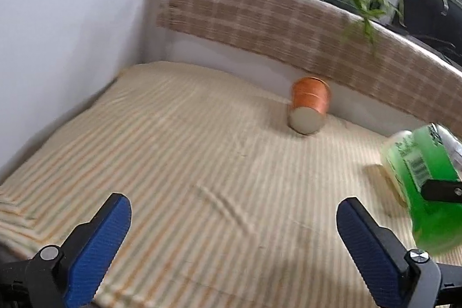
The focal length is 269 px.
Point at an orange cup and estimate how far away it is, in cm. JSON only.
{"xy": [309, 104], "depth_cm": 39.3}
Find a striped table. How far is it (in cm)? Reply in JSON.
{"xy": [186, 180], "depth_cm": 26.9}
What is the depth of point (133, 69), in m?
0.47
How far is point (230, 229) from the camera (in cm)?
23.3
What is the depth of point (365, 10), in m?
0.36
